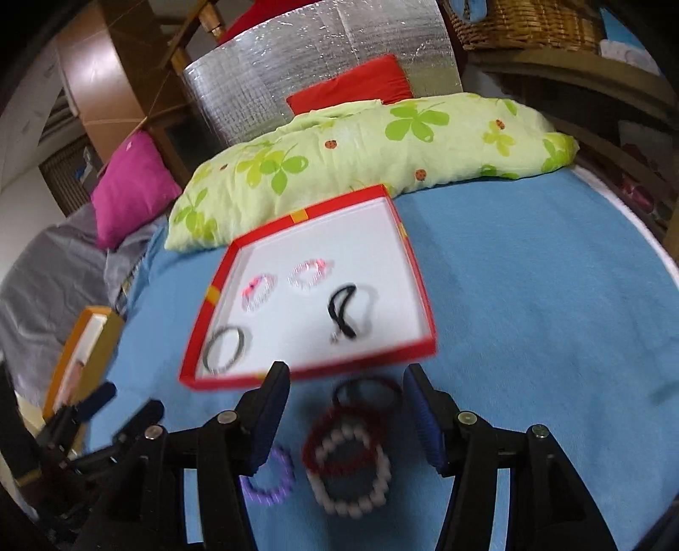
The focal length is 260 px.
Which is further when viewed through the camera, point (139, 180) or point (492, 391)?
point (139, 180)

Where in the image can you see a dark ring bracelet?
[368, 392]

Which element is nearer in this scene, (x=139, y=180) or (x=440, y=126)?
(x=440, y=126)

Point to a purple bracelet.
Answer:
[269,477]

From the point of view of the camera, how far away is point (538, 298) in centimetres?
19.2

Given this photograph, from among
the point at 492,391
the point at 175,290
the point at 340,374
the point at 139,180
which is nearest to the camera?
the point at 492,391

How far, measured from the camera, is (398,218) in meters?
0.280

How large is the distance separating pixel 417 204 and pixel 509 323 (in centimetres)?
22.1

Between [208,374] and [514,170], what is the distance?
0.506 metres

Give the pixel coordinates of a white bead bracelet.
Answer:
(352, 474)

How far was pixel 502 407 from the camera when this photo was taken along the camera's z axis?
149 millimetres

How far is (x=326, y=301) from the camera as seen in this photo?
27.1 cm

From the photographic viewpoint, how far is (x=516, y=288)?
0.209 m

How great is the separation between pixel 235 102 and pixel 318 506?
1153mm

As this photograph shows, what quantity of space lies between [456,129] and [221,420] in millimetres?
419

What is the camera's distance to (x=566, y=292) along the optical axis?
182 mm

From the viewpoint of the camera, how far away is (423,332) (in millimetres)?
211

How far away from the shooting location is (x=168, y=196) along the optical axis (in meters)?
0.650

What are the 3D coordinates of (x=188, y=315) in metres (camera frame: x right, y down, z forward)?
(-0.248, 0.027, 0.363)

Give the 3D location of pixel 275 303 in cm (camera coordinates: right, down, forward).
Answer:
(-8.0, 0.5, 29.9)

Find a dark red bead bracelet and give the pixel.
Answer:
(339, 441)
